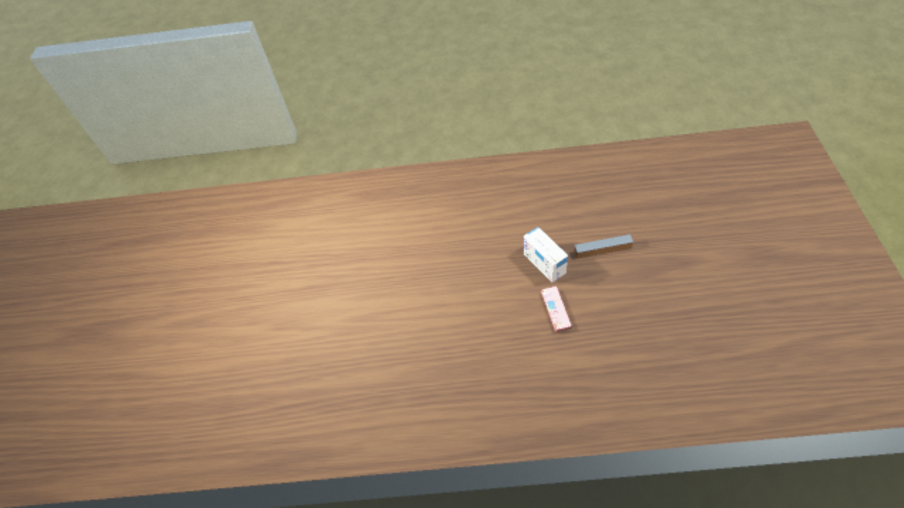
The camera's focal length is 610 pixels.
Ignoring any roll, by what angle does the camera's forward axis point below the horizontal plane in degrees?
53°.
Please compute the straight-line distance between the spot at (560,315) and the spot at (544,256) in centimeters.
10.8 centimetres.
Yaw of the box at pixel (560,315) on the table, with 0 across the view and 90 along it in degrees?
78°.
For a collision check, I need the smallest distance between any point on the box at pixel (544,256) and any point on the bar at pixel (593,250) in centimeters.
3.7 centimetres.
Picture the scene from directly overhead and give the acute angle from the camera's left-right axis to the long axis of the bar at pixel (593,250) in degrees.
9°.
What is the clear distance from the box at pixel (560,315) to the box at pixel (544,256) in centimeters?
1.6 centimetres.
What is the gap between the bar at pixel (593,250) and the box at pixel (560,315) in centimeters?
7.9 centimetres.
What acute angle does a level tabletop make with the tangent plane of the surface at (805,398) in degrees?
0°.
